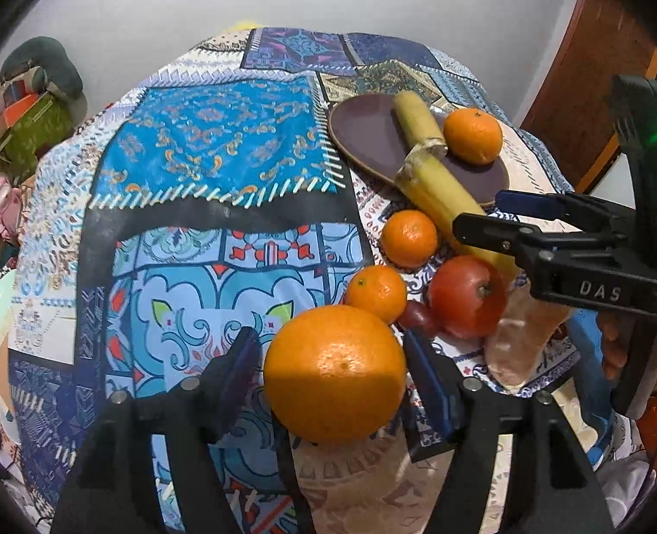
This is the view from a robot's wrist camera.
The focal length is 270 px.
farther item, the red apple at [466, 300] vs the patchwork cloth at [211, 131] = patchwork cloth
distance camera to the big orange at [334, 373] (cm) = 9.2
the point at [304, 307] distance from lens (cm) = 14.8
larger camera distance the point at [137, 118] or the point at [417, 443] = point at [137, 118]
